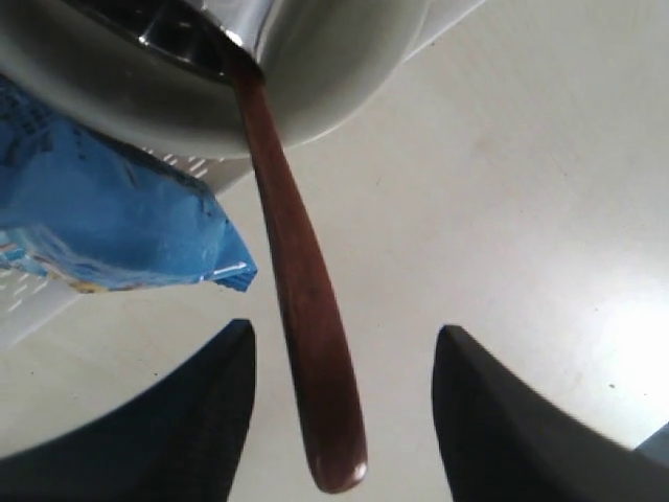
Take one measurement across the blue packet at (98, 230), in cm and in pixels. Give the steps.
True size ≈ 3.4 cm
Edges: (73, 279), (140, 151)
Size in pixels = √((140 - 73)² + (279 - 151)²) = 144 px
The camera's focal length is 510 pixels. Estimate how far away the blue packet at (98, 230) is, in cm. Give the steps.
Distance from the camera = focal length × true size / size in pixels = 510 × 3.4 / 144 = 12.0 cm
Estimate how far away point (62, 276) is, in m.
0.13
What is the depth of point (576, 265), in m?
0.34
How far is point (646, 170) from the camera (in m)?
0.32
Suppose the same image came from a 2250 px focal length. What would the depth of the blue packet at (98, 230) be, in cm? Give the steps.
Distance from the camera = focal length × true size / size in pixels = 2250 × 3.4 / 144 = 53.1 cm
